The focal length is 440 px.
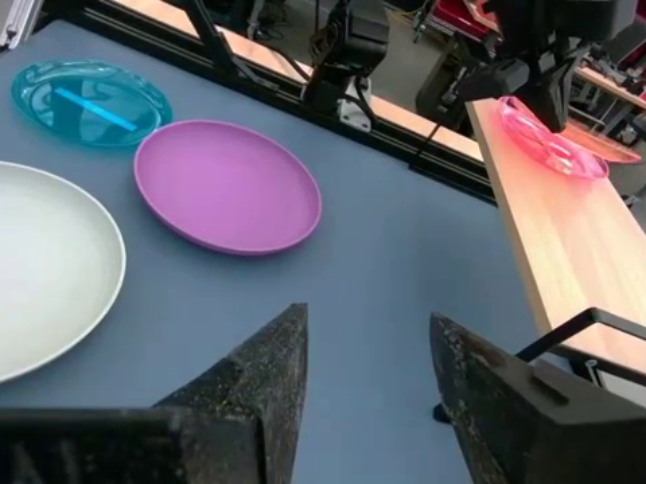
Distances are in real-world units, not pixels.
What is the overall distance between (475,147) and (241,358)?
781 mm

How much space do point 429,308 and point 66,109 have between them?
0.44m

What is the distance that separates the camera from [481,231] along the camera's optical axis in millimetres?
624

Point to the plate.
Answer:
[548, 140]

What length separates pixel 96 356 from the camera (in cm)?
30.2

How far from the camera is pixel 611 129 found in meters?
3.39

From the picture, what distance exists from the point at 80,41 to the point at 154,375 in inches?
18.16

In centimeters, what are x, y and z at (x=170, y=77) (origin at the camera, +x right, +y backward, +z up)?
(-20.0, -57.1, 21.6)

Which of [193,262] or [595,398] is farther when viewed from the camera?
[193,262]

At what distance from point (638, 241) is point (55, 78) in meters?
0.65

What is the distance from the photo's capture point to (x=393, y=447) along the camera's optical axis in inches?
13.62

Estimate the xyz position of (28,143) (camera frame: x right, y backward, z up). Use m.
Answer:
(-0.274, -0.404, 0.092)

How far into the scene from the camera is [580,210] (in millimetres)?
448

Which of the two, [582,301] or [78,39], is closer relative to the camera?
[582,301]

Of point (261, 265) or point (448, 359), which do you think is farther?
point (261, 265)

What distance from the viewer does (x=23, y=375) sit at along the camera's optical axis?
27.6 centimetres

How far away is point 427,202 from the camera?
0.62m

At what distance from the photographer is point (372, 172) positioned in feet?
2.01
